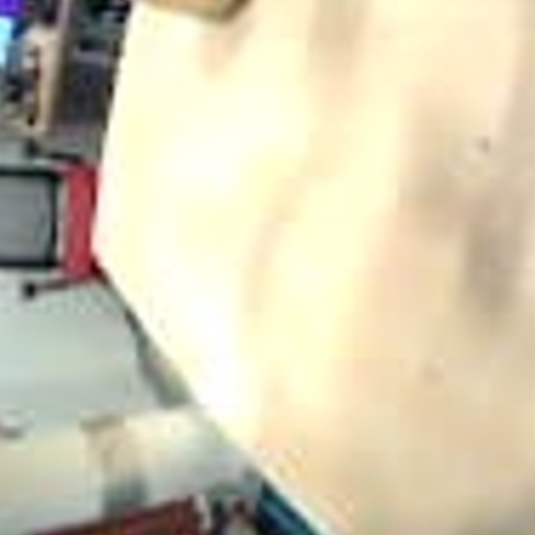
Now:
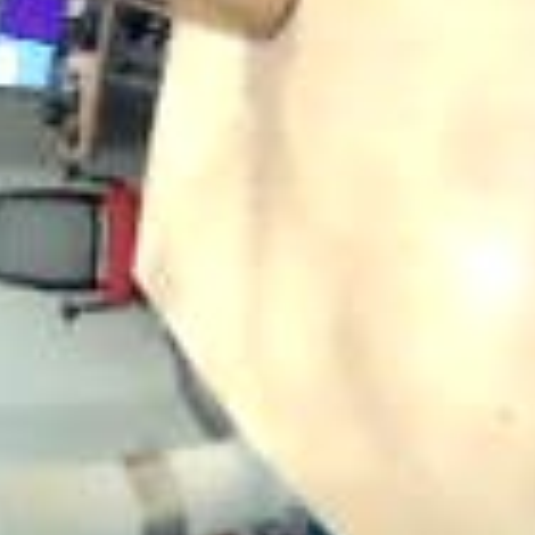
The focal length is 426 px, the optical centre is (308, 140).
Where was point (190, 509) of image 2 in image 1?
[148, 474]
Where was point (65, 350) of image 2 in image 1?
[24, 327]
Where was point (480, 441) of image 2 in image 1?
[427, 418]
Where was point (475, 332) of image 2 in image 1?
[421, 314]
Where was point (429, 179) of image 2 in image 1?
[381, 164]
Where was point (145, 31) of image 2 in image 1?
[106, 7]
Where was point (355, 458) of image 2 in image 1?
[308, 434]
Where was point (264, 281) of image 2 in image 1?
[220, 261]
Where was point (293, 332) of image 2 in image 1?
[248, 312]
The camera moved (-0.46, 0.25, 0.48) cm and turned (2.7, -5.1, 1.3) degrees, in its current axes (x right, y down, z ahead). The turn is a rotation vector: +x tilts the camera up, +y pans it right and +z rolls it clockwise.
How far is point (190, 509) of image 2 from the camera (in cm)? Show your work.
In image 1: (148, 474)
Lens distortion: too large to triangulate
Estimated depth ≈ 29.7 cm
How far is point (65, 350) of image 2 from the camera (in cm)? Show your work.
In image 1: (24, 327)
Lens distortion: too large to triangulate
Estimated depth ≈ 175.2 cm
